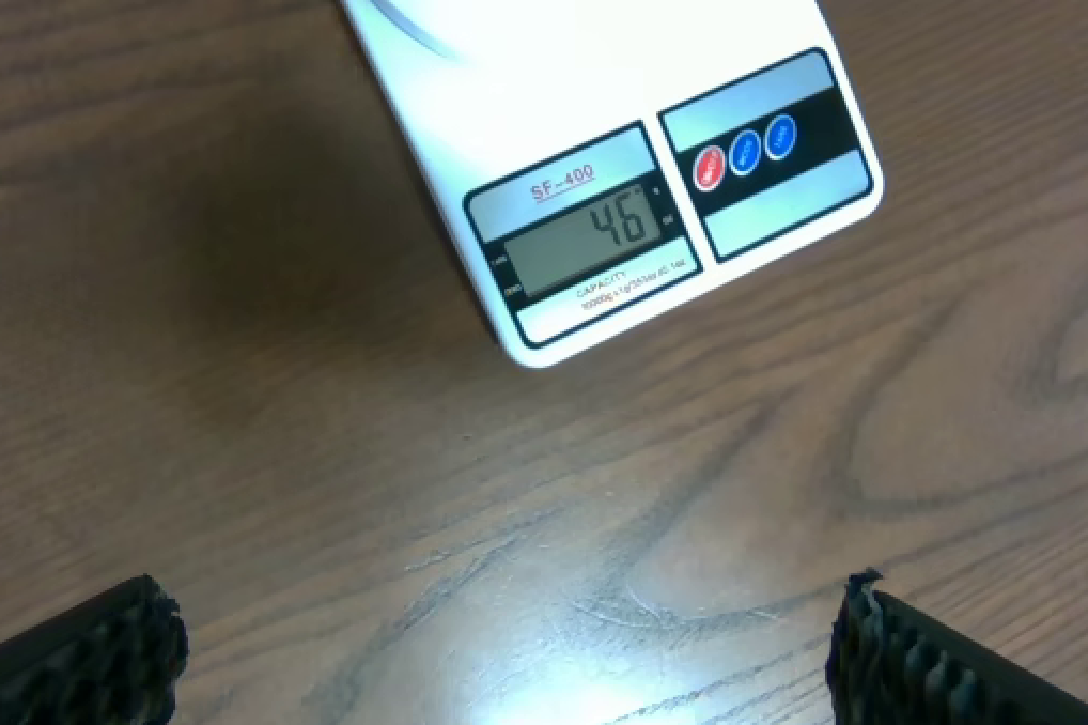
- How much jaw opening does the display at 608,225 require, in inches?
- Probably around 0.8 in.
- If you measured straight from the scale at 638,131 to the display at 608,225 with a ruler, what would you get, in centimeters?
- Straight line: 3.3 cm.
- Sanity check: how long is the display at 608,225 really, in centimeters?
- Around 5.0 cm, longest side.
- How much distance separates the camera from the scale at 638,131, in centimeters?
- Depth: 23.2 cm.
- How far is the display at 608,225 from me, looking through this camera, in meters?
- 0.231 m.
